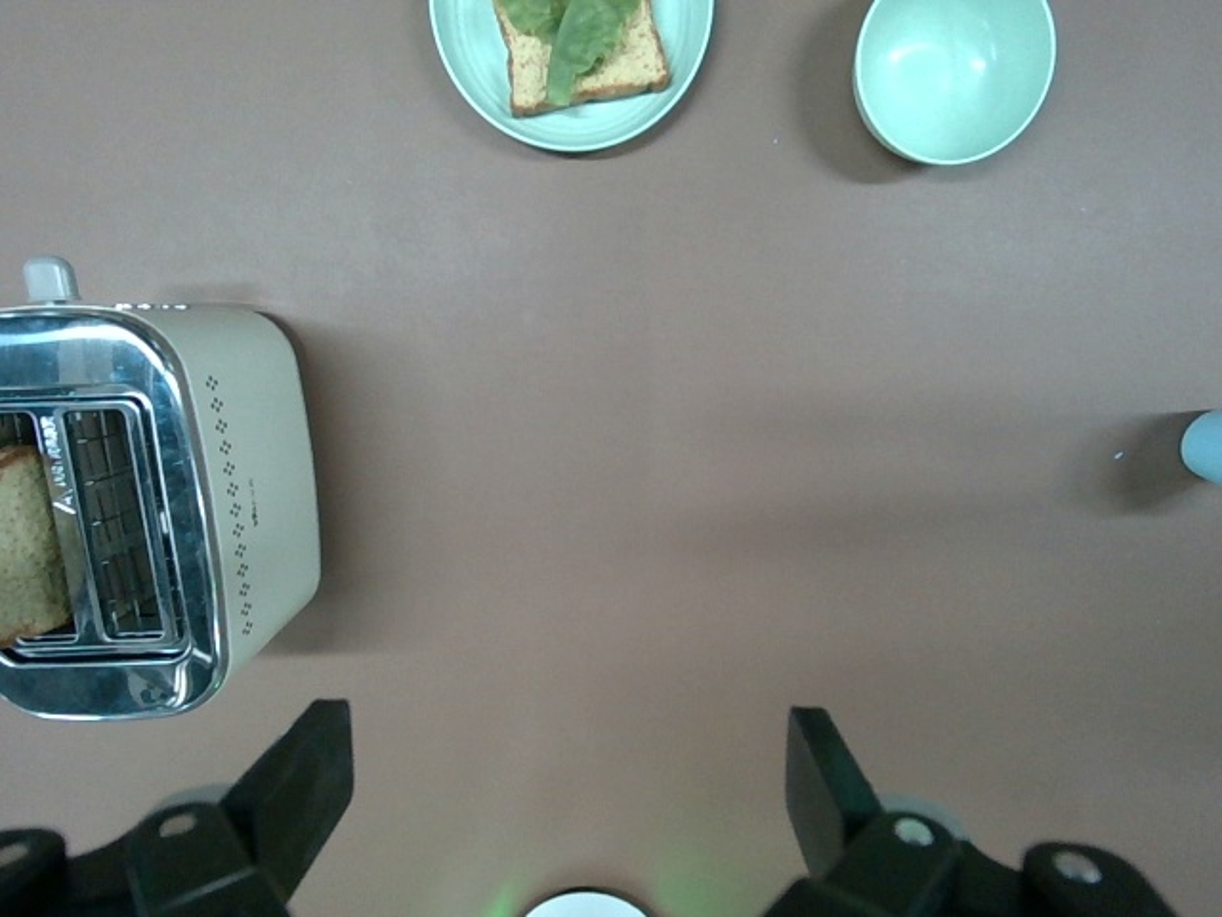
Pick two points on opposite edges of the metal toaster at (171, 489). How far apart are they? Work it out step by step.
Real span ≈ 17.0 cm
Edge pixels: (48, 489), (314, 489)
Span in pixels = 314 - 48 = 266 px
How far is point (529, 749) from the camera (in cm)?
65.9
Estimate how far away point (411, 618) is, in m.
0.63
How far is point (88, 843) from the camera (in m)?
0.67
